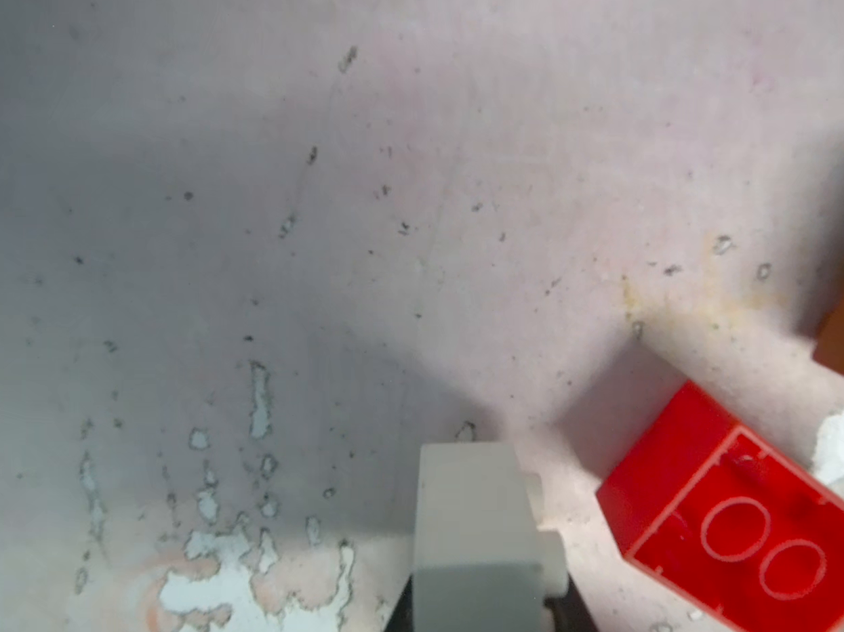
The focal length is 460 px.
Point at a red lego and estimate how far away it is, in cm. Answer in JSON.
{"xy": [722, 520], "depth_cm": 9.3}
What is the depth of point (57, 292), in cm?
8.9
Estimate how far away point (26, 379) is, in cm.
9.3
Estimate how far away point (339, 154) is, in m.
0.085
